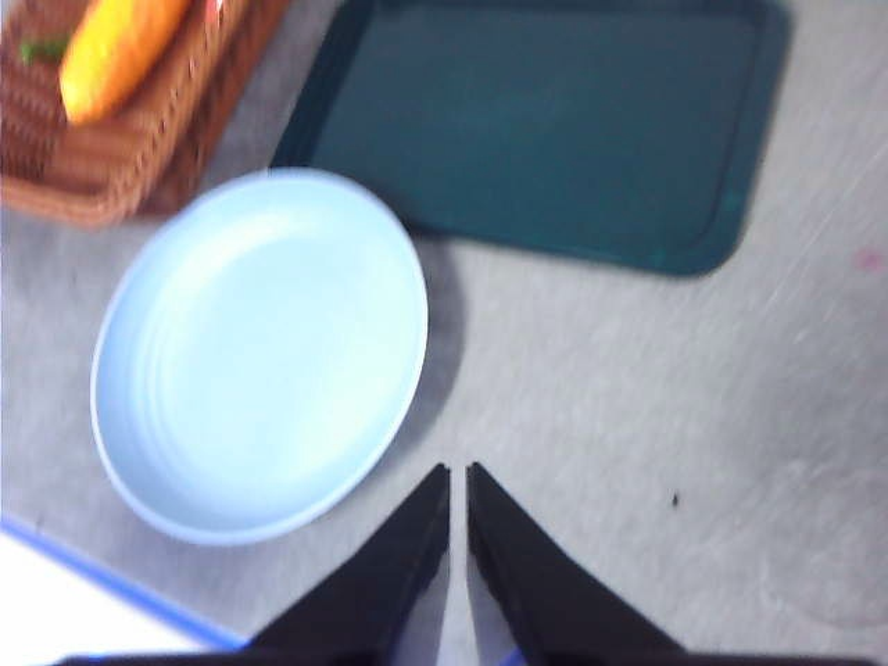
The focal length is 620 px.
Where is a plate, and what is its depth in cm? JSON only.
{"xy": [257, 354], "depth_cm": 34.9}
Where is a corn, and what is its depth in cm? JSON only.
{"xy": [118, 47], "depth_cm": 39.6}
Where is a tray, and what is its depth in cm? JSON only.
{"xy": [555, 125], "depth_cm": 33.0}
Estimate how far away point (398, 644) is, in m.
0.07
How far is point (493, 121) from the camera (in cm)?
34.4
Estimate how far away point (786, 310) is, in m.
0.27
